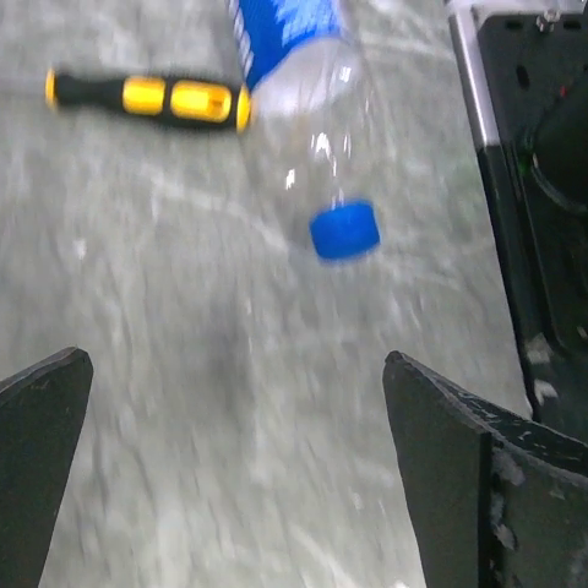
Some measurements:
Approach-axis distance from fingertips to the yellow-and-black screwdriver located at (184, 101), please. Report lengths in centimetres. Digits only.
15.4

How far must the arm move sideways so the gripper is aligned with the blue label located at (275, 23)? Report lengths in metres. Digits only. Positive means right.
+0.013

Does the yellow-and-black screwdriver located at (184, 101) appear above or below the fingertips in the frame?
above

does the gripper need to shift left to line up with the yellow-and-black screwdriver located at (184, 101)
yes

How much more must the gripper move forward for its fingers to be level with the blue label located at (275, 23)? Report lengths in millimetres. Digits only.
175

